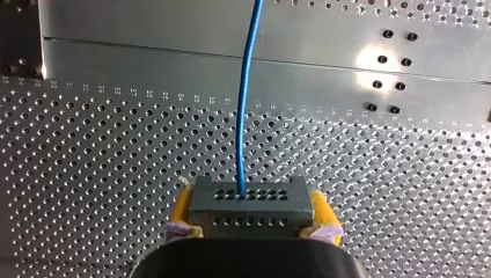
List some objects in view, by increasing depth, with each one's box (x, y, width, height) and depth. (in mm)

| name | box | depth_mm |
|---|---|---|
| black metal plate | [0, 0, 43, 79] | 423 |
| black screw | [3, 65, 13, 10] | 427 |

